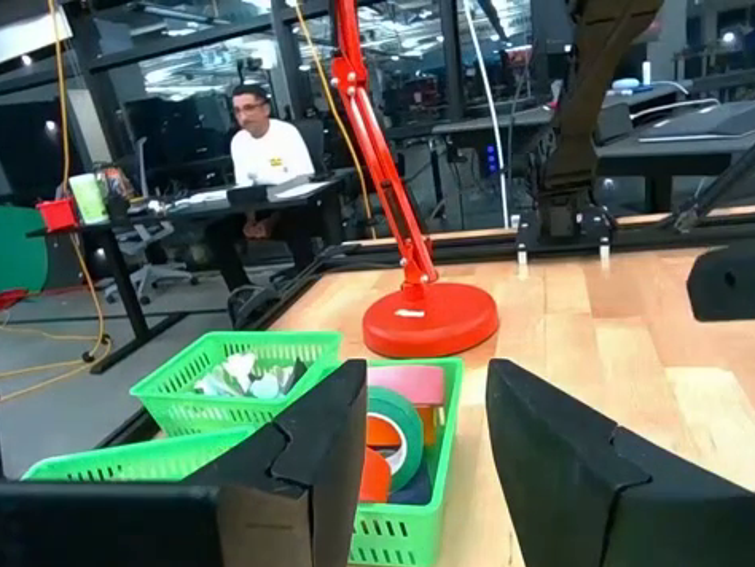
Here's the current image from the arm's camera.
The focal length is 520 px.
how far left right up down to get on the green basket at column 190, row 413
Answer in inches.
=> 6 inches left and 7 inches down
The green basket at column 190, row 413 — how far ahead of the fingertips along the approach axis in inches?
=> 10 inches
